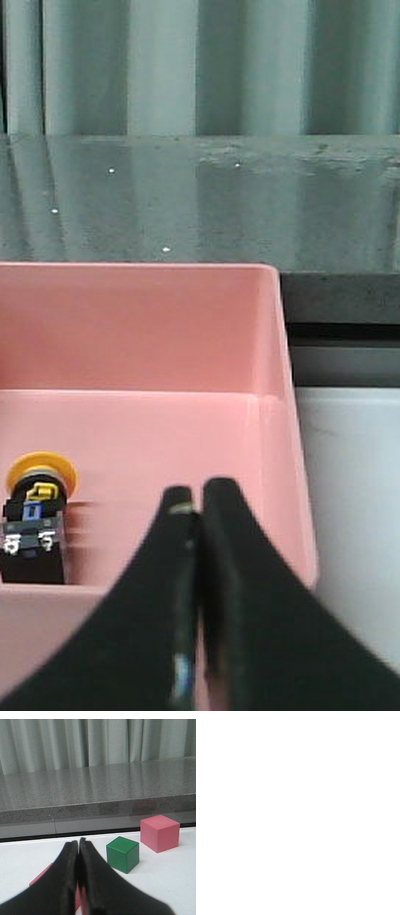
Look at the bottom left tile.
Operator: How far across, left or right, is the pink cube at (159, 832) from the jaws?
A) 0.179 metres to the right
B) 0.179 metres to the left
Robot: A) 0.179 metres to the right
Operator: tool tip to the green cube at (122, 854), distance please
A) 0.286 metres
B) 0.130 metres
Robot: A) 0.286 metres
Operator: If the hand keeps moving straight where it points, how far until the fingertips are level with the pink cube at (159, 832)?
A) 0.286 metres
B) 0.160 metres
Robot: A) 0.286 metres
